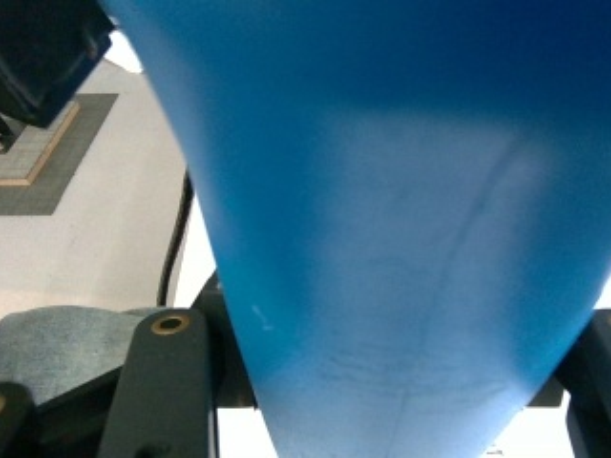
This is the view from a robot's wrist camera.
Looking through the camera, the spot at pixel <16, 243> is about 1.17 m away.
From where the picture was taken, the spot at pixel <54, 134> is about 1.43 m away.
The segment joining the spot at pixel <125, 187> and the spot at pixel <16, 243> has a length of 0.31 m.
Relative to the camera, the spot at pixel <126, 199> sits at a depth of 1.26 m.
The distance between the lens and the spot at pixel <243, 418> is 0.21 m.
In terms of distance to the camera, between the spot at pixel <125, 187> and the spot at pixel <585, 384> the larger belongs to the spot at pixel <125, 187>.
The camera's distance to the spot at pixel <151, 201> comes out to 1.25 m.
